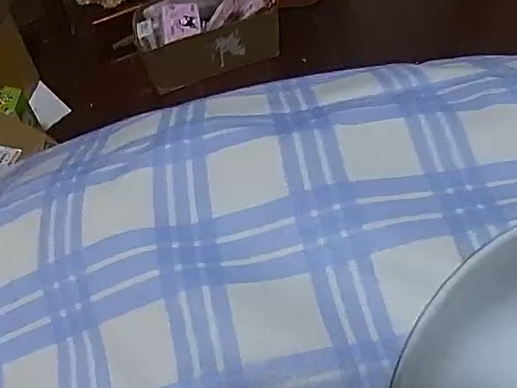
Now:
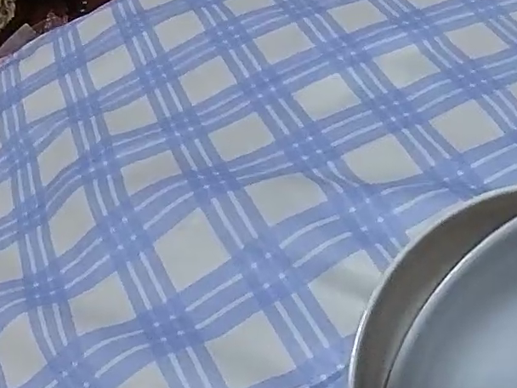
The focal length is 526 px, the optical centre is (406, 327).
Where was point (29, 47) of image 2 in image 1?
[457, 86]
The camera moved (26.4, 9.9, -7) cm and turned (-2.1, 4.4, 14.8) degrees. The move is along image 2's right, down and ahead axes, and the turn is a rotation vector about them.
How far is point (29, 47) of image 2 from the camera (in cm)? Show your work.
Match in image 1: (457, 86)
Lens distortion: too large to triangulate
Estimated depth ≈ 27.8 cm
